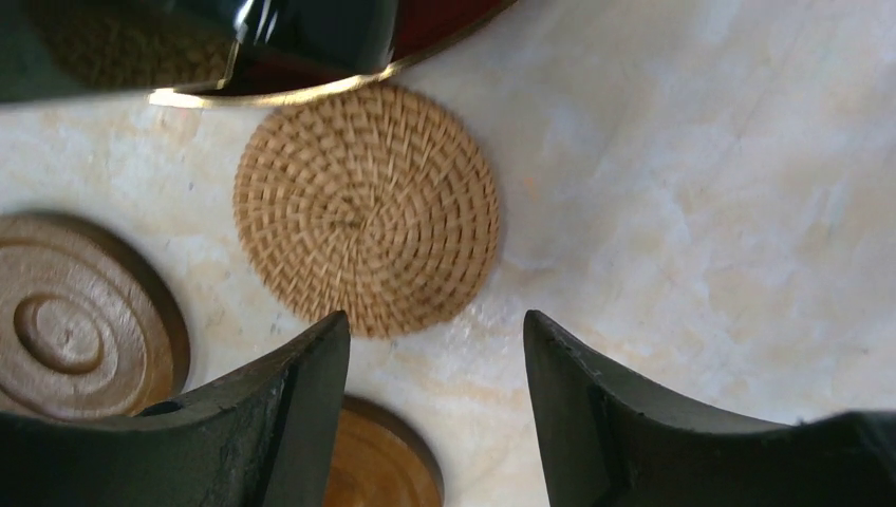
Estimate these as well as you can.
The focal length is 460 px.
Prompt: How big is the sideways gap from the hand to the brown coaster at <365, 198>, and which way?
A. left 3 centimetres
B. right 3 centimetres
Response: A

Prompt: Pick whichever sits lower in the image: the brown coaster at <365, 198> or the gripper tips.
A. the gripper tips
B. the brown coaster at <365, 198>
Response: A

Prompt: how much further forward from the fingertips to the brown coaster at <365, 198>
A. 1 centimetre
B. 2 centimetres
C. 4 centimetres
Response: C

